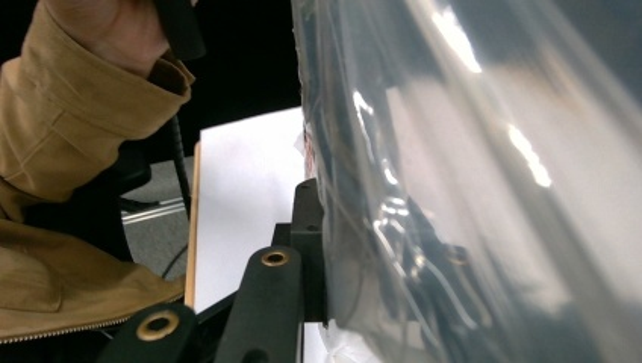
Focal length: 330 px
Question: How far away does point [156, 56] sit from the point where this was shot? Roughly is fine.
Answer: 25 cm

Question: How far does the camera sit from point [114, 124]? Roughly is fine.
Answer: 28 cm

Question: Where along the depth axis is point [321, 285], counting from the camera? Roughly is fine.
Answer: 8 cm

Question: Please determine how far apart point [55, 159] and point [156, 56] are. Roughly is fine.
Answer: 16 cm

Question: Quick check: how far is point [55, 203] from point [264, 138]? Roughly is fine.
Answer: 26 cm

